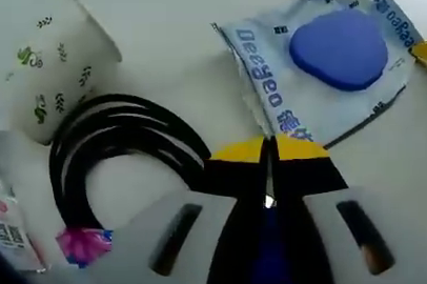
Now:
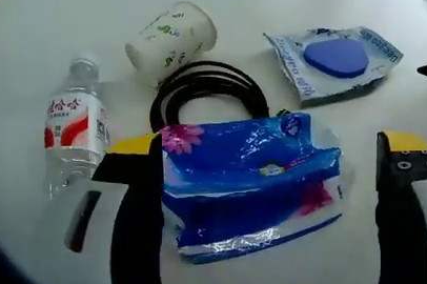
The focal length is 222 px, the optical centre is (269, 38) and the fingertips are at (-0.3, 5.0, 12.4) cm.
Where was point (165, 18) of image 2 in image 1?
[29, 31]
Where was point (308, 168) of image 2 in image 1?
out of view
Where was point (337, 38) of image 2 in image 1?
[339, 9]
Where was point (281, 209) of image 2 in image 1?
out of view
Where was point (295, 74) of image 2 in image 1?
[274, 107]
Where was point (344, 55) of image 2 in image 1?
[354, 44]
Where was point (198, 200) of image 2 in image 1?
out of view
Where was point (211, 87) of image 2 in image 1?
[120, 141]
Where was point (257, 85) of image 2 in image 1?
[190, 128]
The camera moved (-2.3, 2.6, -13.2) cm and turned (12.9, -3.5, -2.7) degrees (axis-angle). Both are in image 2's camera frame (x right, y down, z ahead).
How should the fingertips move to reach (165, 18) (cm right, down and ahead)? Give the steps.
Match in image 1: (29, 31)
Lens distortion: too large to triangulate
Depth ≈ 20.5 cm
Right of the camera ≈ -10.4 cm
Down from the camera ≈ -2.0 cm
From the fingertips = (right, down, depth) - fingertips = (-10.4, -2.0, 20.5) - (-0.3, 5.0, 12.4) = (-10.1, -7.0, 8.1) cm
Between the fingers? no
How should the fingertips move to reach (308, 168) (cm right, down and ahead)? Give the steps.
Match in image 1: out of view, so can't triangulate
Depth ≈ 13.3 cm
Right of the camera ≈ 2.7 cm
Down from the camera ≈ 9.0 cm
From the fingertips = (right, down, depth) - fingertips = (2.7, 9.0, 13.3) - (-0.3, 5.0, 12.4) = (3.0, 4.0, 0.9) cm
Between the fingers? no
